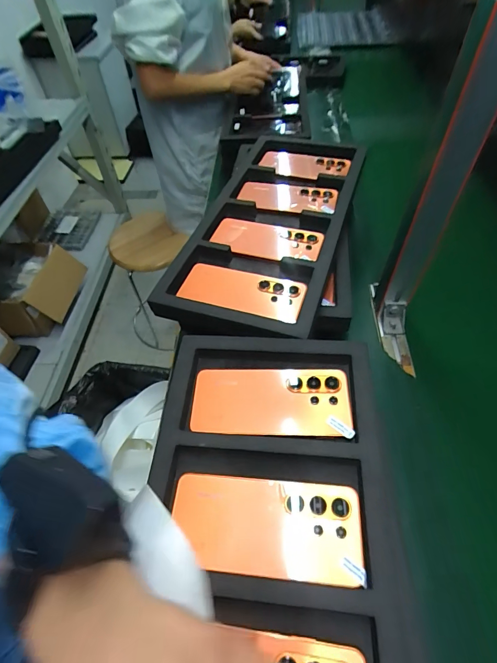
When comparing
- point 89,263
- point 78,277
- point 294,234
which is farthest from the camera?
point 89,263

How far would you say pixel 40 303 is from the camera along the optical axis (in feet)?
4.32

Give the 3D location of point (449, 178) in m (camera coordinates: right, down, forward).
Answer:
(0.242, -0.184, 0.431)

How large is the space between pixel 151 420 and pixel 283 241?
0.46 metres

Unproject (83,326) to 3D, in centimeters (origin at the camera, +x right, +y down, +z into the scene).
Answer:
(-72.2, -2.4, 157.5)

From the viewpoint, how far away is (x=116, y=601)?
177mm

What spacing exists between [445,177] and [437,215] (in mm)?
53

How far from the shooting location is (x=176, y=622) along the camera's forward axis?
179 mm

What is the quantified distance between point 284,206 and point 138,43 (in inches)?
19.08

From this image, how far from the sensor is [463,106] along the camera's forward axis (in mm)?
370

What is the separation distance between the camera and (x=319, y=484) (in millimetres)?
339

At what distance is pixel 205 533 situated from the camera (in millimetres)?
316

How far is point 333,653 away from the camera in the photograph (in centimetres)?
26.8

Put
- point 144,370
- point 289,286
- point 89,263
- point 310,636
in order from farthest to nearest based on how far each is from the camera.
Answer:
point 89,263, point 144,370, point 289,286, point 310,636

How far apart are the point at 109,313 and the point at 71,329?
30.1 cm

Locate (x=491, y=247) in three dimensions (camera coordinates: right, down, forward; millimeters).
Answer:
(1006, -345, 1485)

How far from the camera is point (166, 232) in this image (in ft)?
4.01

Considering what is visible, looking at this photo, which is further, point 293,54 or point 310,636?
point 293,54

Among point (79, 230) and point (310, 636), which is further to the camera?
point (79, 230)

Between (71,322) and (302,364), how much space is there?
1116 mm

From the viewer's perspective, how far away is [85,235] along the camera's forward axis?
1564 mm

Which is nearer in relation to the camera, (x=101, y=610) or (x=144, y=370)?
(x=101, y=610)

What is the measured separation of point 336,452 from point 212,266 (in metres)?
0.31
